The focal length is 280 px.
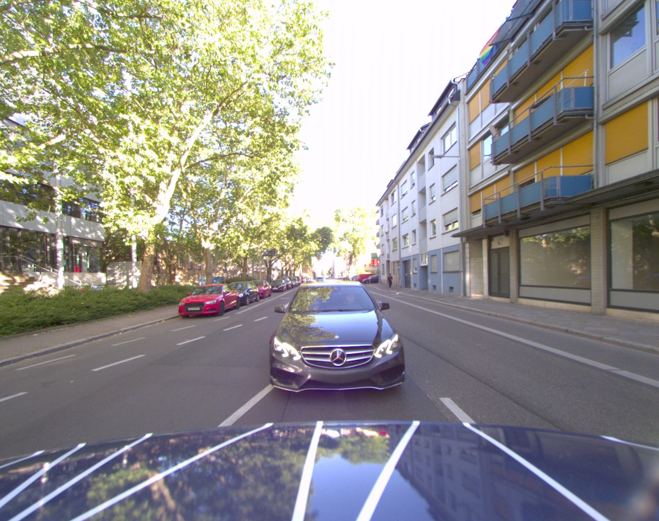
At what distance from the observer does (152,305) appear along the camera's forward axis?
13.9 m

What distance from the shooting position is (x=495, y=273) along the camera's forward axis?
14.9m

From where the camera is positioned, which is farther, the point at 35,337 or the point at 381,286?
the point at 381,286

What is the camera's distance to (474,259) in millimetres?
17179

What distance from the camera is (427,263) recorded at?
2491cm

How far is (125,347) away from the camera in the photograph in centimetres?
736

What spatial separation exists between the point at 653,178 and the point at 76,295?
18.9 m

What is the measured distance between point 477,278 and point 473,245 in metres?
1.99

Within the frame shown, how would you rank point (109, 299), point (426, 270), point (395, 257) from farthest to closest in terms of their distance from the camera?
1. point (395, 257)
2. point (426, 270)
3. point (109, 299)

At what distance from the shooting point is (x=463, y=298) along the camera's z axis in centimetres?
1745

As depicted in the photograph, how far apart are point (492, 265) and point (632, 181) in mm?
7101

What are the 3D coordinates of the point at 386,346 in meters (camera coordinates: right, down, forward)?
(0.74, 1.12, 3.64)

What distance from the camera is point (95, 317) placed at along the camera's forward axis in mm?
10363

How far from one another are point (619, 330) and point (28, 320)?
54.6 feet

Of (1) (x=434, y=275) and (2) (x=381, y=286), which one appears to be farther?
(2) (x=381, y=286)

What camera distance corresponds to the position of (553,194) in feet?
30.9

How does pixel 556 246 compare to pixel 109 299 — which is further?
pixel 556 246

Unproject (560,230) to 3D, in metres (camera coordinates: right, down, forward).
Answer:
(8.53, -1.05, 10.90)

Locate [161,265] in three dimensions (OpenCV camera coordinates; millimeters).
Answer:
(-24881, 776, 41460)

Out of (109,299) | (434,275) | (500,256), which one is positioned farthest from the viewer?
(434,275)

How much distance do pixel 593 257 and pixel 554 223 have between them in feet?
6.99

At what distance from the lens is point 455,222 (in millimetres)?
19445

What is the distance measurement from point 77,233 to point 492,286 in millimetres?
32147
